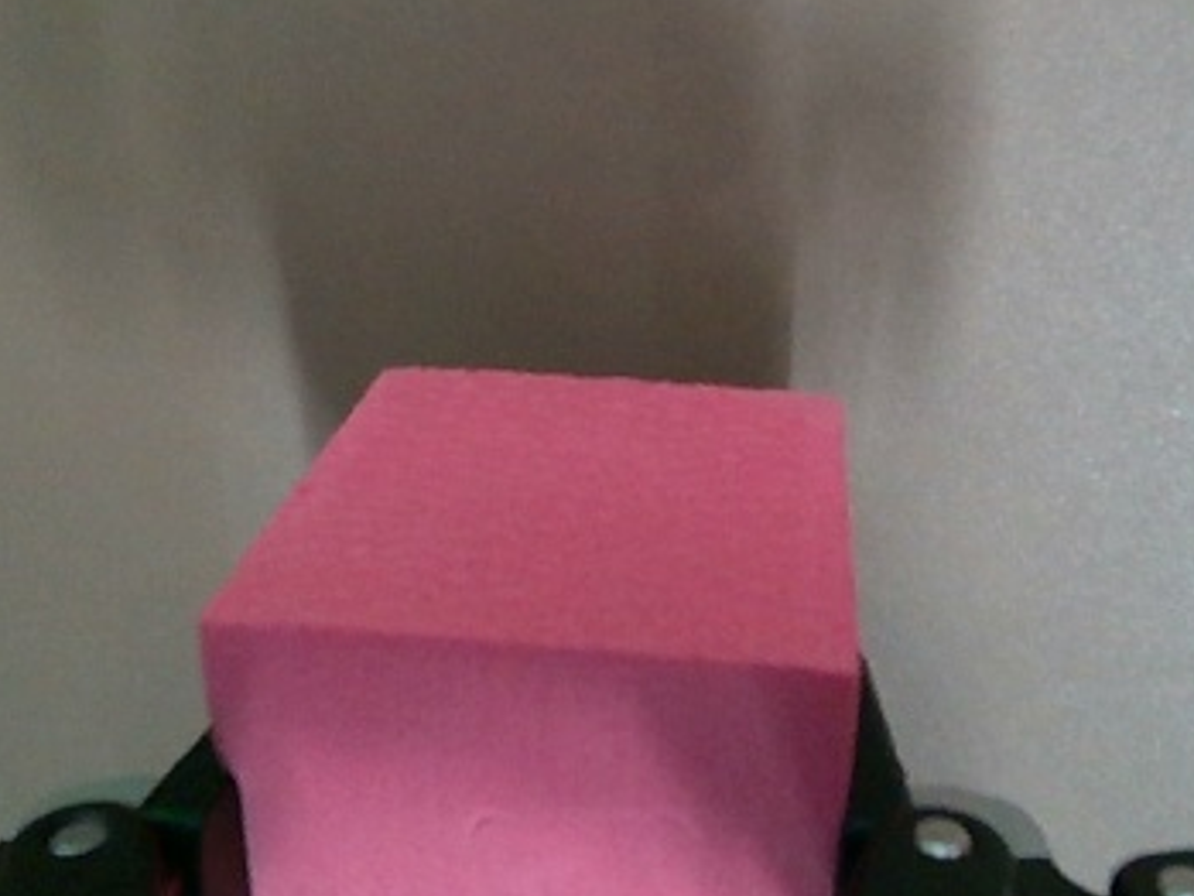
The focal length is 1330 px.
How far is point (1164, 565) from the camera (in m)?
0.191
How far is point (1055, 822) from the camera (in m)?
0.207
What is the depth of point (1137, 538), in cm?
19.1
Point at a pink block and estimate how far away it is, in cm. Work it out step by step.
Pixel: (538, 648)
Edge pixels: (213, 714), (857, 714)
Size in pixels = 857 - 213 = 644 px
True size ~ 5.8 cm
Distance = focal length * true size / size in pixels = 1330 * 5.8 / 644 = 12.0 cm
